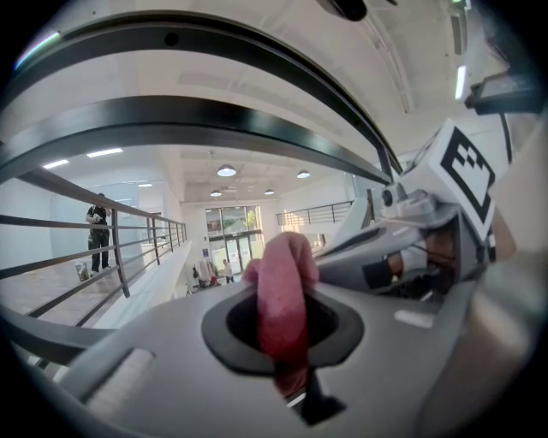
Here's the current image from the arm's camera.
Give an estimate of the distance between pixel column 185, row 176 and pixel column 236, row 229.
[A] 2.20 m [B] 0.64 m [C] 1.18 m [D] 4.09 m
D
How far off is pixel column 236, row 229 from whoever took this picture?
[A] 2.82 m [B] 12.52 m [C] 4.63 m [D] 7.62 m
D
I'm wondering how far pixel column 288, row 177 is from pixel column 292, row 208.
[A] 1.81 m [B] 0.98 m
A
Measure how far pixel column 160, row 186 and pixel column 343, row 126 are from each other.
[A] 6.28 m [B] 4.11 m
A
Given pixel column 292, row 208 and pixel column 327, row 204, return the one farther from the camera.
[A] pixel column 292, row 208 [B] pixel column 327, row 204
A
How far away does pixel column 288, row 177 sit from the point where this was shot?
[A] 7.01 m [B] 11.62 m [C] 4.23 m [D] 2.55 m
A
